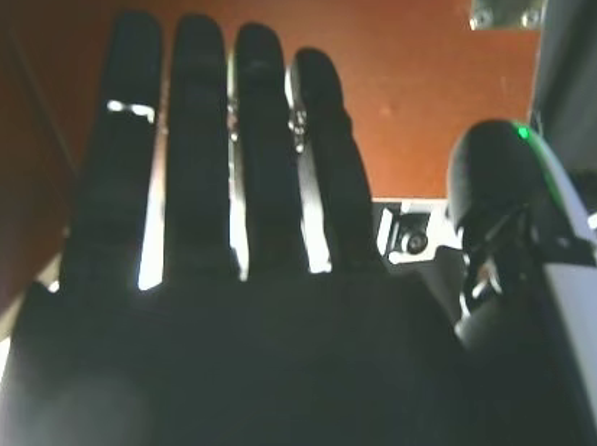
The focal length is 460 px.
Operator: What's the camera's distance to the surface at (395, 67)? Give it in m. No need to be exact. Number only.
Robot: 0.22
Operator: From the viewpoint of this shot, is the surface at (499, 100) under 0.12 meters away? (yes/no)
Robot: No
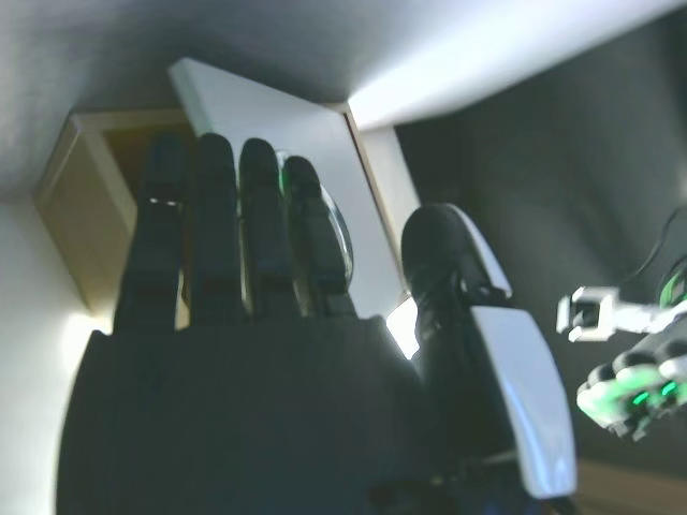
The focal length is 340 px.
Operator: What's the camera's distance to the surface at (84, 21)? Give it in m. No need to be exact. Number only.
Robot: 0.14
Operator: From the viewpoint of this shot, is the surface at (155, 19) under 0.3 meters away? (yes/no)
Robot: Yes
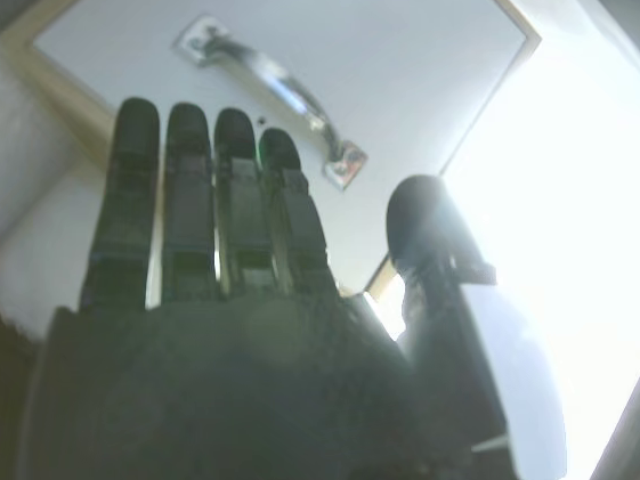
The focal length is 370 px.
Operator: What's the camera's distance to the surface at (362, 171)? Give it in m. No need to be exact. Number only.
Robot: 0.27
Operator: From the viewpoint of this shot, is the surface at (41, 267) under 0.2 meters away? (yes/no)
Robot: No
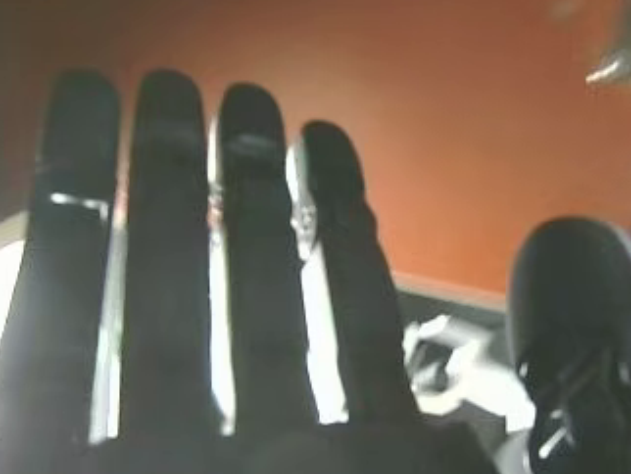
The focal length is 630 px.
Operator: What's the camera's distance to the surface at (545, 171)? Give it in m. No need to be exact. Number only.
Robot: 0.24
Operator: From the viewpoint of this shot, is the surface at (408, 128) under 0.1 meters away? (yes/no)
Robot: No
